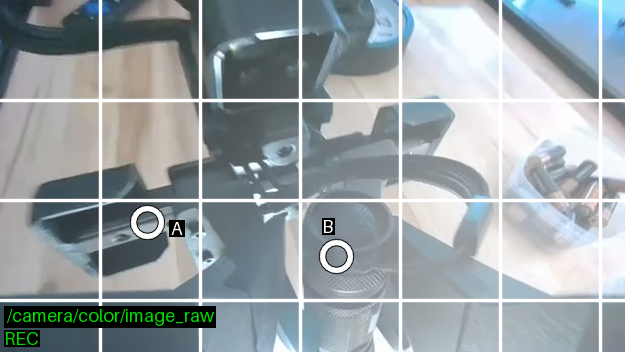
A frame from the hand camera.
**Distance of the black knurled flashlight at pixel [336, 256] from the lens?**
Around 82 mm

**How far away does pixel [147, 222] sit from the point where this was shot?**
Around 128 mm

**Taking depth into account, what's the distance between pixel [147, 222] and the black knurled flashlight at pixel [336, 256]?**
Around 86 mm

